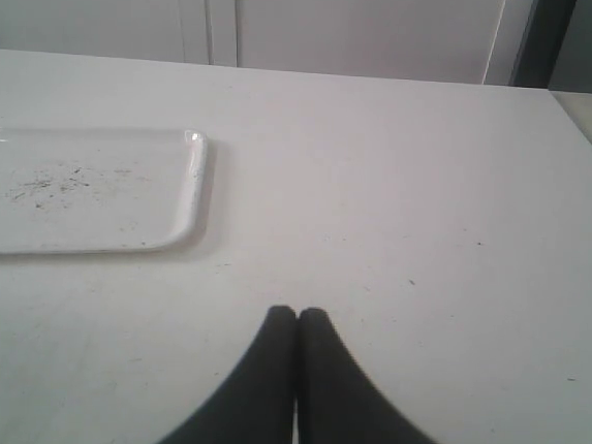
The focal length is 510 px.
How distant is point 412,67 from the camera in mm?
1096

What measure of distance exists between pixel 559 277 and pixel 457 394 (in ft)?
0.47

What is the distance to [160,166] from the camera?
484mm

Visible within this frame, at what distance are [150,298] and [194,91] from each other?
36.2cm

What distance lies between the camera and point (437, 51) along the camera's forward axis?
1069mm

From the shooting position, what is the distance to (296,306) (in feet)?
1.14

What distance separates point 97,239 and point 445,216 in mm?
284

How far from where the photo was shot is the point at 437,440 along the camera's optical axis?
10.76 inches

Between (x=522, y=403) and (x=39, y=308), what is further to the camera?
(x=39, y=308)

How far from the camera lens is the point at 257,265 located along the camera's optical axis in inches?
14.89

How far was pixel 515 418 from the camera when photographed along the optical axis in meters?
0.28

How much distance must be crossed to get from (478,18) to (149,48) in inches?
28.65

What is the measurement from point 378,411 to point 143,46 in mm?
1247

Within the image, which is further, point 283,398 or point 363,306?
point 363,306

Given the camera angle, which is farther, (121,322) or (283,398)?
(121,322)

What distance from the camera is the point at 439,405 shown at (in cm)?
29.0

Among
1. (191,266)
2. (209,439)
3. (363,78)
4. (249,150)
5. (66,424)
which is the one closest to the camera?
(209,439)

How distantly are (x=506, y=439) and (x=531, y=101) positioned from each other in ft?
1.59

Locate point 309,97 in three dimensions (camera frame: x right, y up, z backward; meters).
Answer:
(0.017, 0.156, -0.632)

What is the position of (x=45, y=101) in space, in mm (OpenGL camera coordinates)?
(-291, 140, -595)

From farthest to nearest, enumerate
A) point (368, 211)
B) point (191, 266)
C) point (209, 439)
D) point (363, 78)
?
point (363, 78) > point (368, 211) > point (191, 266) > point (209, 439)

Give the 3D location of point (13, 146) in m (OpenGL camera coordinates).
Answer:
(-0.278, 0.075, -0.506)

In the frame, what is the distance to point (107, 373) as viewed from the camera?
0.30m
